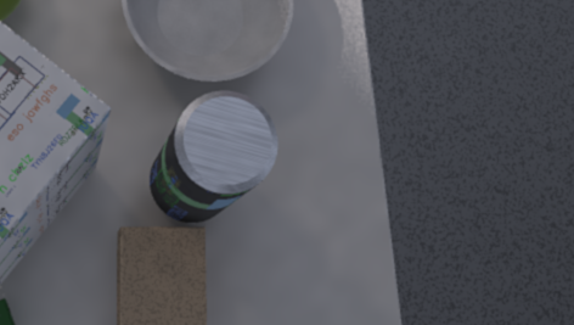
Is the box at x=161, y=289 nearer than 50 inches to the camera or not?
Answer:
yes
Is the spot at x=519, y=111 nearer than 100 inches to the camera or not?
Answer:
yes
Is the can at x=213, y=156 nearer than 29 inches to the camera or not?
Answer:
yes
